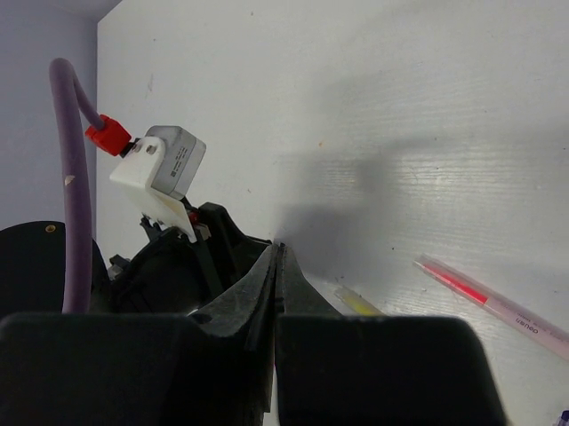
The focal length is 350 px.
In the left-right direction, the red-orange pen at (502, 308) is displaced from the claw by 13.8 centimetres to the right.
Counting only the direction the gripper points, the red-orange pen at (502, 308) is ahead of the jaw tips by 1.2 centimetres.
